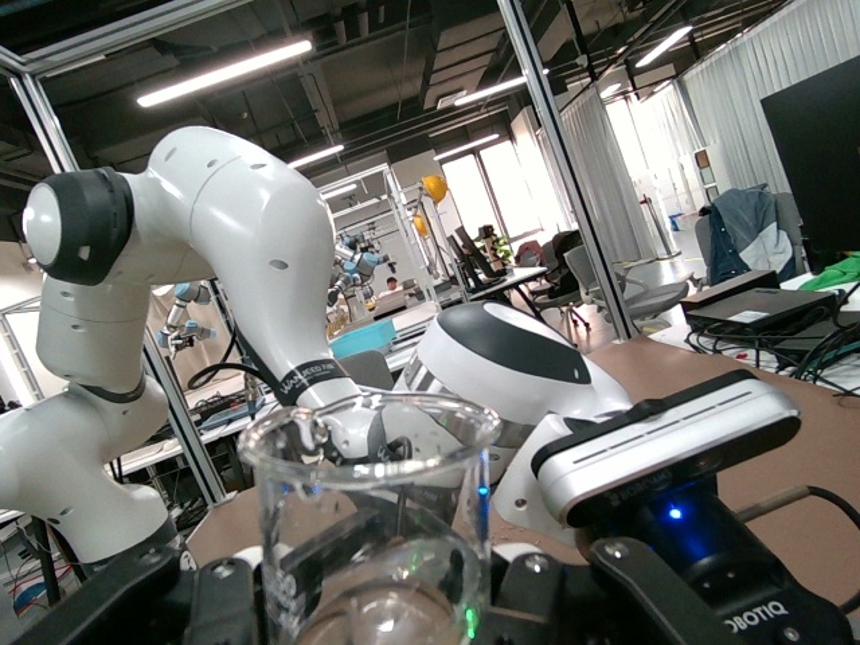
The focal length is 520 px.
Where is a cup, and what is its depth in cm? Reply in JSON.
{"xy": [378, 543], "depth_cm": 9.3}
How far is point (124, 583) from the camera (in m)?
0.092
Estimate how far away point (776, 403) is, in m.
0.206
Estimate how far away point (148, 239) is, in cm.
46.9
